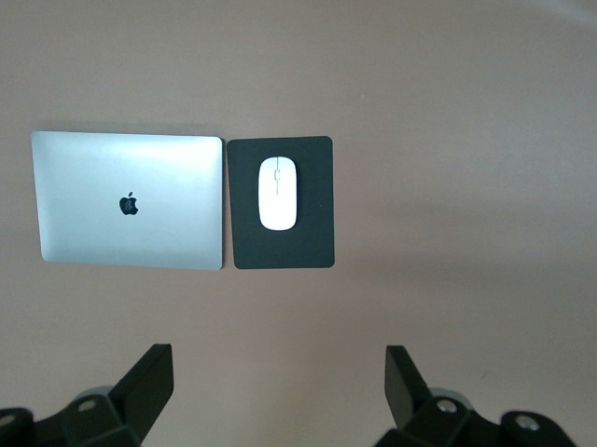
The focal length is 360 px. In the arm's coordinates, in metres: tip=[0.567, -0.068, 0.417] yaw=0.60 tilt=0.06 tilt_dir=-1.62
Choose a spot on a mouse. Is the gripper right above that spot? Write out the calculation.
Mouse: pixel (278, 169)
Going straight down, the gripper lands at: (304, 231)
Offset right in the picture ≈ -0.038 m
Offset up in the picture ≈ 0.098 m
Picture right, in the arm's axes = (cos(yaw), sin(yaw)) = (cos(0.60), sin(0.60)) = (0.825, 0.565)
Picture up, in the arm's axes = (-sin(yaw), cos(yaw)) = (-0.565, 0.825)
Move = offset right × picture right + offset up × picture up = -0.038 × (0.825, 0.565) + 0.098 × (-0.565, 0.825) = (-0.087, 0.059) m
Goal = tip + move = (0.567, -0.068) + (-0.087, 0.059) = (0.480, -0.009) m
Length of the move = √((-0.087)² + 0.059²) = 0.105 m
Lined up (within 0.02 m)? 0.105 ≥ 0.02, so no
